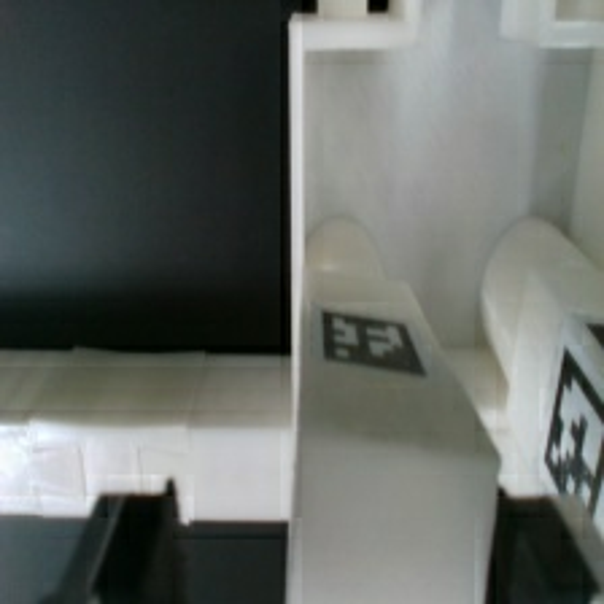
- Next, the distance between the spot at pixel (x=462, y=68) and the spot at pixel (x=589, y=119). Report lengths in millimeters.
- About 46 millimeters
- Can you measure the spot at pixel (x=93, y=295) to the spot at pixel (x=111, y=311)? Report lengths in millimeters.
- About 7 millimeters
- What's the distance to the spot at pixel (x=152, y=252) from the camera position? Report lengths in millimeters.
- About 159 millimeters
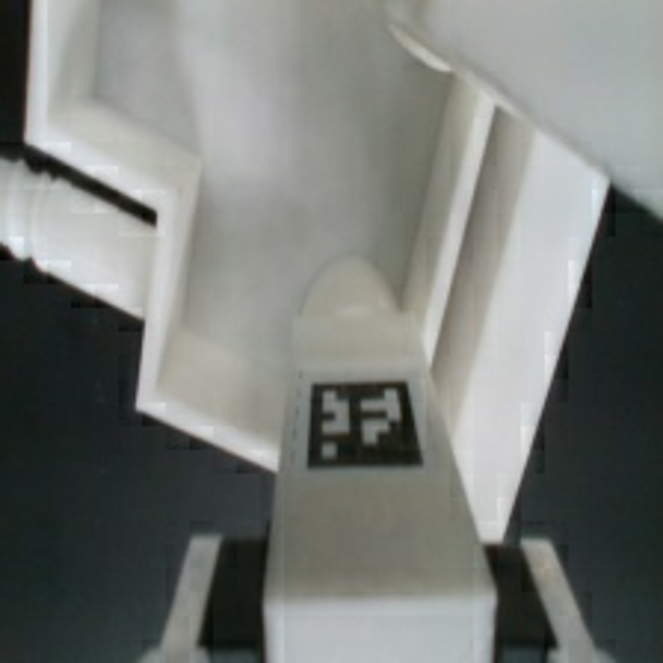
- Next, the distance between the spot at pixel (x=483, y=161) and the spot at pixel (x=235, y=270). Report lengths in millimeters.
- About 74 millimeters
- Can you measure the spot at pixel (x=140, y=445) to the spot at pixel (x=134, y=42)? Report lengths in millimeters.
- About 73 millimeters
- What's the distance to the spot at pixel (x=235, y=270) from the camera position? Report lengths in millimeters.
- About 143 millimeters
